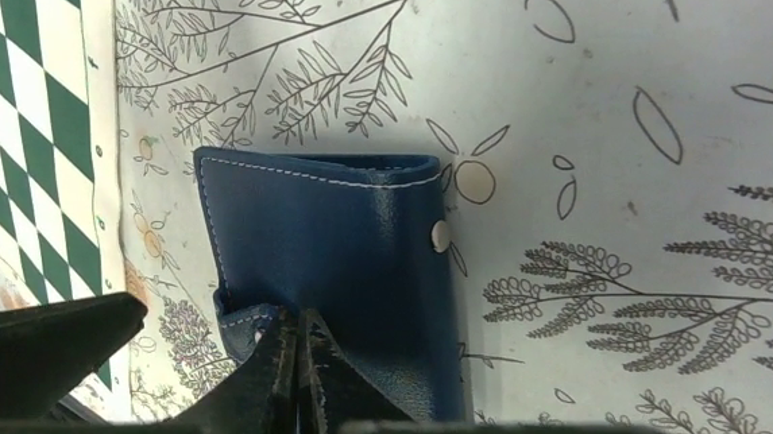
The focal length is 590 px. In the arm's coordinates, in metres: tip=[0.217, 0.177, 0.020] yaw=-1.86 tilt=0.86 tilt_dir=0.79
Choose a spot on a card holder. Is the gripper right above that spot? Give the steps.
Card holder: pixel (327, 227)
Spot straight below the gripper: (344, 295)
Offset right in the picture ≈ 0.006 m, after correcting for the viewing angle (in raw pixels, the point is left of the landing spot)
Offset up in the picture ≈ 0.028 m
Picture right, in the arm's axes = (cos(yaw), sin(yaw)) = (cos(-1.86), sin(-1.86)) = (-0.285, -0.958)
Picture up, in the arm's axes = (-sin(yaw), cos(yaw)) = (0.958, -0.285)
Move = offset right × picture right + offset up × picture up = 0.006 × (-0.285, -0.958) + 0.028 × (0.958, -0.285) = (0.025, -0.014) m
Target = tip + move = (0.217, 0.177) + (0.025, -0.014) = (0.242, 0.163) m
Length of the move = √(0.025² + (-0.014)²) = 0.029 m
Lined up (within 0.02 m)? 0.029 ≥ 0.02, so no
